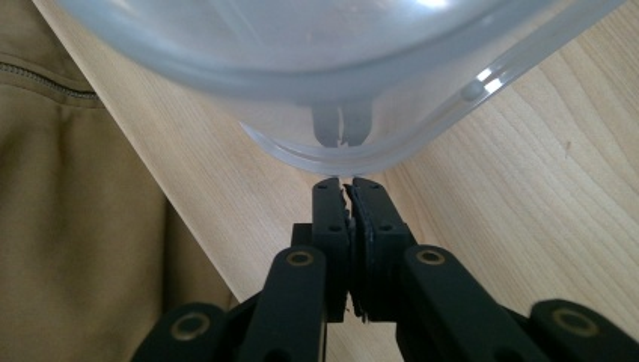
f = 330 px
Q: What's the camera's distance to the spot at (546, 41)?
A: ~18.9 cm.
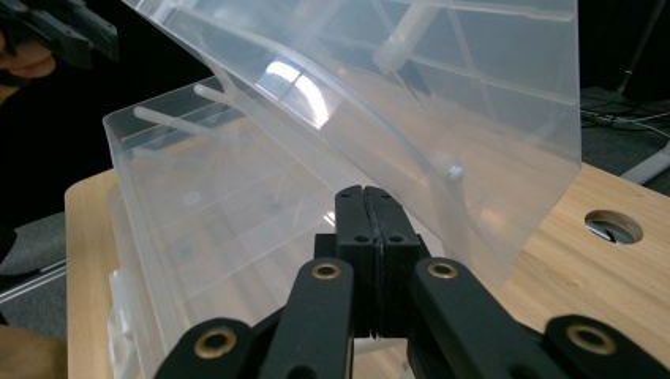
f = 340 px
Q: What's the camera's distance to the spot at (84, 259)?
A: ~41.6 cm.
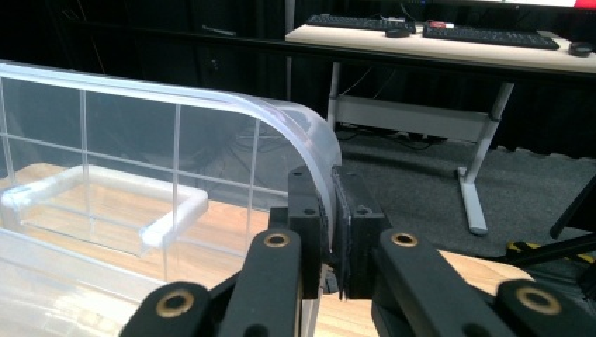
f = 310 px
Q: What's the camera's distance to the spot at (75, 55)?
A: ~117.4 cm.
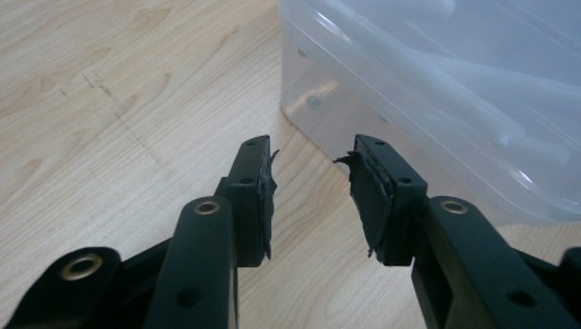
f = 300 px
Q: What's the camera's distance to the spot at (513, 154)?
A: ~11.4 cm.
